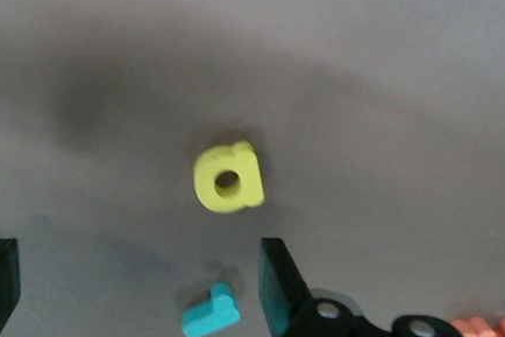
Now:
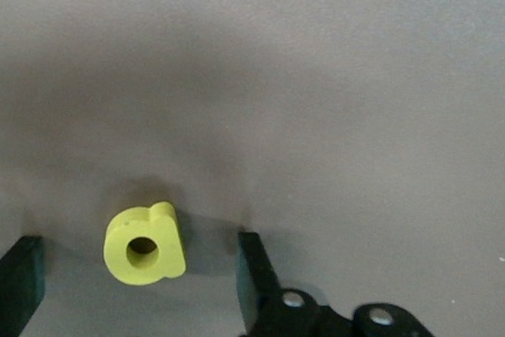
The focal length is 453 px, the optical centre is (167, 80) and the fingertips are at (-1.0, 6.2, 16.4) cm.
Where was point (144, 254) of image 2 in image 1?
[230, 184]
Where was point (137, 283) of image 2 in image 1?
[222, 211]
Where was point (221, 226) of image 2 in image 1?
[294, 162]
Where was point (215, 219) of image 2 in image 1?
[288, 157]
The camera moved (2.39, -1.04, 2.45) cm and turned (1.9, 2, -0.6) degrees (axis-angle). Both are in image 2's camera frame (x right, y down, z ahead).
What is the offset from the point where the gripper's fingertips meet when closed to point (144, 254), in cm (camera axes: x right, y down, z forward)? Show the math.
Match in image 1: (230, 184)
Lens distortion: small
Corrected for the turn = (230, 184) rotated by (-1.9, -2, 0.6) degrees = (213, 200)
Parallax in x = 213 − 144 = 69 px
Pixels from centre = 213 − 167 = 46 px
Depth = (focal length × move right − pixels from centre × move ahead) ÷ parallax = (453 × 2.39 − 46 × 2.45) ÷ 69 = (1082.67 − 112.7) ÷ 69 = 969.97 ÷ 69 = 14.1 cm
Right of the camera = (x − centre x) × depth ÷ focal length = (144 − 167) × 14.1 ÷ 453 = -0.7 cm
Down from the camera = (y − centre y) × depth ÷ focal length = (254 − 80) × 14.1 ÷ 453 = 5.4 cm
Offset = (right, down, depth) − fingertips = (-0.7, 5.4, 14.1) − (-1.0, 6.2, 16.4) = (0.3, -0.8, -2.3) cm
Would the fingertips close on that exact spot? maybe
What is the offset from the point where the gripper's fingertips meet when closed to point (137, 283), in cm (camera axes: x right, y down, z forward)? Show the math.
Match in image 1: (222, 211)
Lens distortion: small
Corrected for the turn = (222, 211) rotated by (-1.9, -2, 0.6) degrees = (205, 227)
Parallax in x = 205 − 137 = 68 px
Pixels from centre = 205 − 167 = 38 px
Depth = (focal length × move right − pixels from centre × move ahead) ÷ parallax = (453 × 2.39 − 38 × 2.45) ÷ 68 = (1082.67 − 93.1) ÷ 68 = 989.57 ÷ 68 = 14.6 cm
Right of the camera = (x − centre x) × depth ÷ focal length = (137 − 167) × 14.6 ÷ 453 = -1.0 cm
Down from the camera = (y − centre y) × depth ÷ focal length = (283 − 80) × 14.6 ÷ 453 = 6.5 cm
Offset = (right, down, depth) − fingertips = (-1.0, 6.5, 14.6) − (-1.0, 6.2, 16.4) = (0.0, 0.3, -1.8) cm
Would the fingertips close on that exact spot? yes
